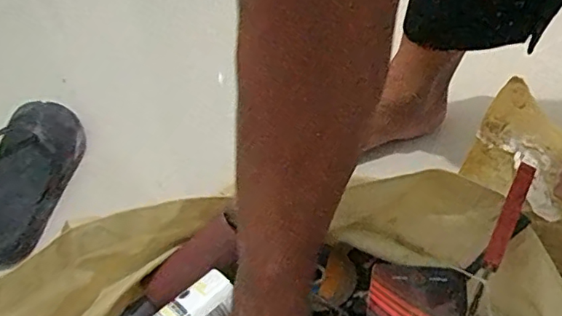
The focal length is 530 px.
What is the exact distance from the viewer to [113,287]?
1.546ft

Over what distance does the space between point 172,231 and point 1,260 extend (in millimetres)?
220

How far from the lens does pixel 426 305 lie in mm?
411

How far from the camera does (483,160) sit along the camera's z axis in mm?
509

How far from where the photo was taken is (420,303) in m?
0.412

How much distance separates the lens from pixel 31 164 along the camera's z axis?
2.149 feet

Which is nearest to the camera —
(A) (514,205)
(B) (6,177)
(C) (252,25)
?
(C) (252,25)

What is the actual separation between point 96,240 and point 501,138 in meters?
0.377

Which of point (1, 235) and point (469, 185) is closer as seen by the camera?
point (469, 185)

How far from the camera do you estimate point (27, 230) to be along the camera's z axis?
1.935 feet

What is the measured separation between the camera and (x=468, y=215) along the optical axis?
46.7 centimetres

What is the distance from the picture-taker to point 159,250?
19.01 inches

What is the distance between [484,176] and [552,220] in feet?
0.252

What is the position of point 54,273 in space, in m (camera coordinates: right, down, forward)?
(-0.174, 0.090, 0.426)

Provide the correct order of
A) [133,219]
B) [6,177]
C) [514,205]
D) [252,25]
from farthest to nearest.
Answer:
1. [6,177]
2. [133,219]
3. [514,205]
4. [252,25]

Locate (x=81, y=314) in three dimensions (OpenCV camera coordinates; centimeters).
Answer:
(-16.7, 13.3, 46.1)

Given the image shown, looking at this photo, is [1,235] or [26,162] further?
[26,162]

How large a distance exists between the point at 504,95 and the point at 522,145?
64 mm

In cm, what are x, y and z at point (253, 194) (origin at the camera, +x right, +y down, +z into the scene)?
(-1.7, 2.4, 34.7)

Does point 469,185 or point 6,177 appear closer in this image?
point 469,185

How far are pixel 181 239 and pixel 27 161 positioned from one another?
0.929ft

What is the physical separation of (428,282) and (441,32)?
11.08 inches

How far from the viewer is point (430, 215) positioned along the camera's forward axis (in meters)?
0.468
